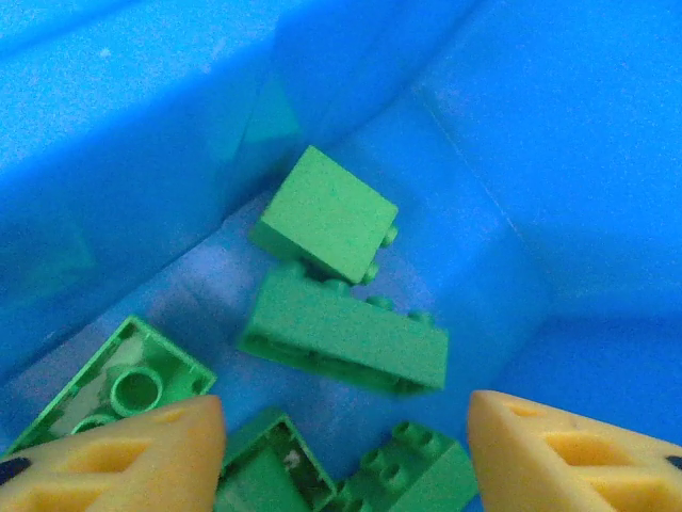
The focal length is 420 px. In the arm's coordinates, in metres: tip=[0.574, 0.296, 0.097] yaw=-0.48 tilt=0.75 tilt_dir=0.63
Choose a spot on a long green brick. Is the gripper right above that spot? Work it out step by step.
Long green brick: at (341, 336)
Spot straight below the gripper: (278, 389)
Offset right in the picture ≈ 0.010 m
Offset up in the picture ≈ 0.018 m
Picture right, in the arm's axes = (cos(yaw), sin(yaw)) = (cos(-0.48), sin(-0.48)) = (0.887, -0.462)
Picture up, in the arm's axes = (-sin(yaw), cos(yaw)) = (0.462, 0.887)
Move = offset right × picture right + offset up × picture up = 0.010 × (0.887, -0.462) + 0.018 × (0.462, 0.887) = (0.017, 0.011) m
New position = tip + move = (0.574, 0.296) + (0.017, 0.011) = (0.591, 0.307) m
Length of the move = √(0.017² + 0.011²) = 0.02025 m
Lined up (within 0.02 m)? 0.02025 ≥ 0.02, so no
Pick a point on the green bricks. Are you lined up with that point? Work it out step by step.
Green bricks: at (352, 481)
Spot straight below the gripper: (278, 389)
Offset right in the picture ≈ 0.026 m
Offset up in the picture ≈ -0.033 m
Picture right, in the arm's axes = (cos(yaw), sin(yaw)) = (cos(-0.48), sin(-0.48)) = (0.887, -0.462)
Picture up, in the arm's axes = (-sin(yaw), cos(yaw)) = (0.462, 0.887)
Move = offset right × picture right + offset up × picture up = 0.026 × (0.887, -0.462) + (-0.033) × (0.462, 0.887) = (0.008, -0.041) m
New position = tip + move = (0.574, 0.296) + (0.008, -0.041) = (0.582, 0.255) m
Length of the move = √(0.008² + (-0.041)²) = 0.042 m
Lined up (within 0.02 m)? 0.042 ≥ 0.02, so no
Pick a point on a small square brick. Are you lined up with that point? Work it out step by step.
Small square brick: at (325, 213)
Spot straight below the gripper: (278, 389)
Offset right in the picture ≈ 0.008 m
Offset up in the picture ≈ 0.057 m
Picture right, in the arm's axes = (cos(yaw), sin(yaw)) = (cos(-0.48), sin(-0.48)) = (0.887, -0.462)
Picture up, in the arm's axes = (-sin(yaw), cos(yaw)) = (0.462, 0.887)
Move = offset right × picture right + offset up × picture up = 0.008 × (0.887, -0.462) + 0.057 × (0.462, 0.887) = (0.033, 0.047) m
New position = tip + move = (0.574, 0.296) + (0.033, 0.047) = (0.607, 0.343) m
Length of the move = √(0.033² + 0.047²) = 0.057 m
Lined up (within 0.02 m)? 0.057 ≥ 0.02, so no
